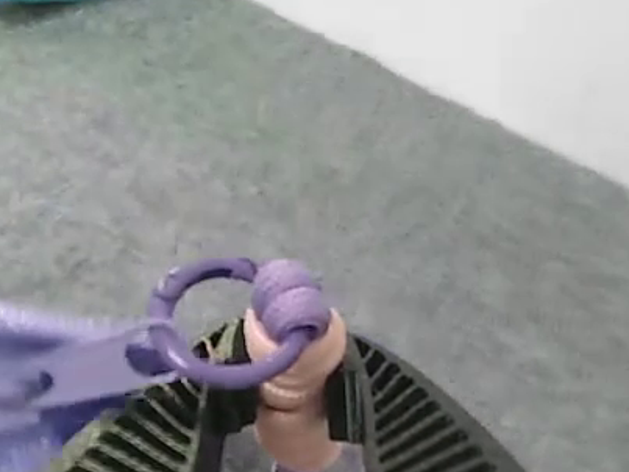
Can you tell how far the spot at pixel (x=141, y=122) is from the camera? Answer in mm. 422 millimetres.
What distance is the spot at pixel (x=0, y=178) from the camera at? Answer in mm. 377 millimetres.
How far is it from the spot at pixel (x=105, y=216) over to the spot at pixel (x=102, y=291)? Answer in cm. 4.9 centimetres.
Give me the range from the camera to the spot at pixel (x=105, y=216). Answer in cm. 36.6 centimetres.
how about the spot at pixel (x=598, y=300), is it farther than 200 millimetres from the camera Yes.
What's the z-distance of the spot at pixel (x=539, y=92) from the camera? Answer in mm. 436 millimetres.
